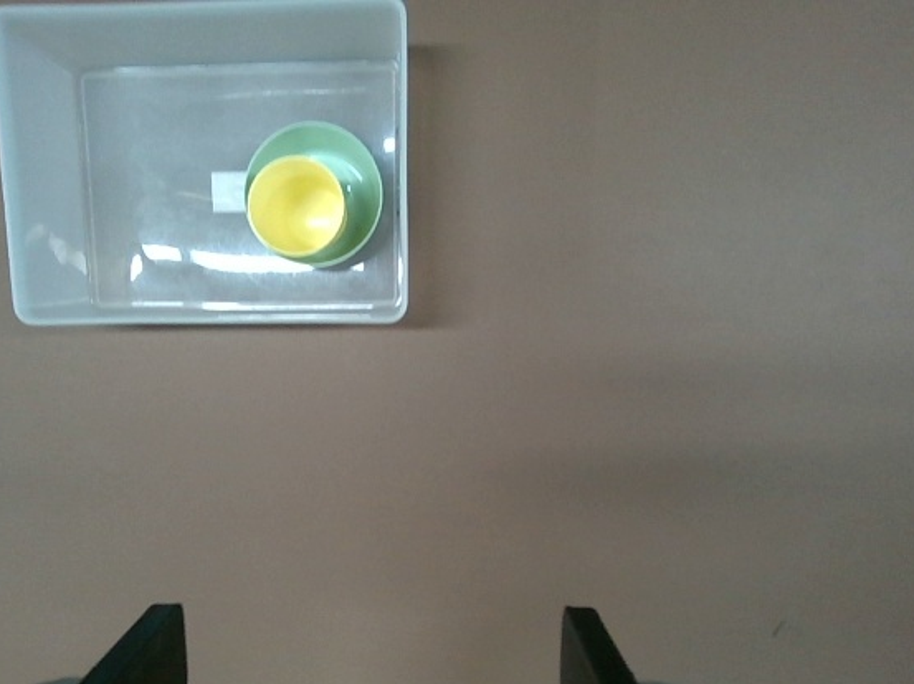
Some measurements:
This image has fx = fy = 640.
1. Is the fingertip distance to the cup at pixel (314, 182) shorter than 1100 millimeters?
Yes.
